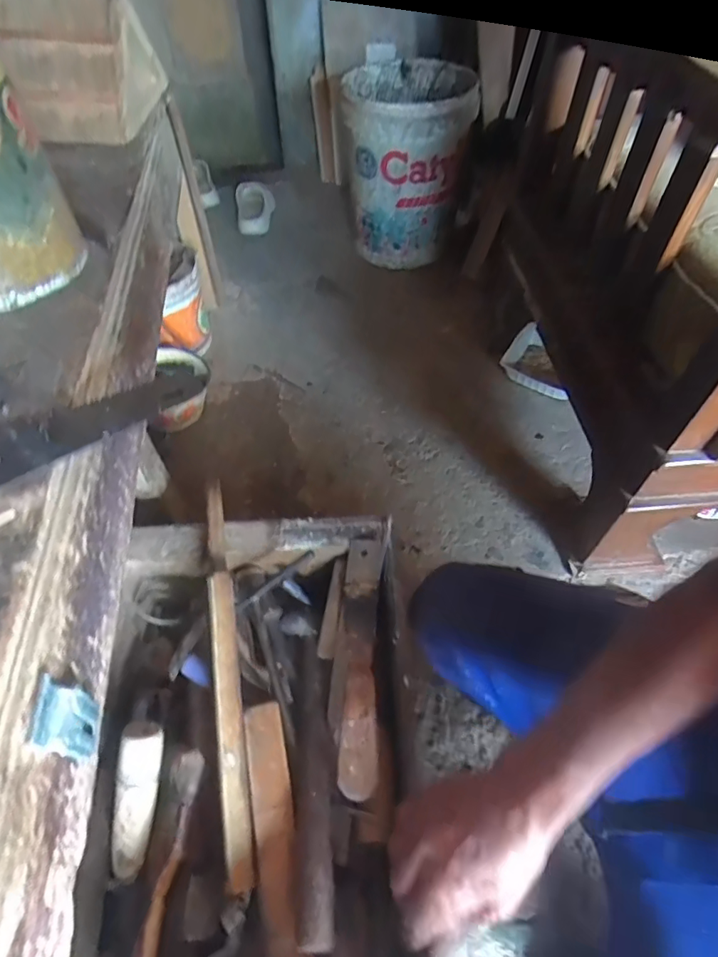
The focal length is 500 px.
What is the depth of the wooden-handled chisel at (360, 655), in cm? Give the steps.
Edge pixels: (360, 541), (357, 803)
Real span ~ 26.9 cm
Span in pixels = sqrt((360 - 357)**2 + (803 - 541)**2) = 262 px
Depth = focal length * real span / span in pixels = 500 * 26.9 / 262 = 51.3 cm
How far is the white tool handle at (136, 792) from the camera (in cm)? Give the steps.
Edge pixels: (144, 720), (124, 883)
Real span ~ 14.7 cm
Span in pixels = sqrt((144 - 124)**2 + (883 - 720)**2) = 164 px
Depth = focal length * real span / span in pixels = 500 * 14.7 / 164 = 44.8 cm
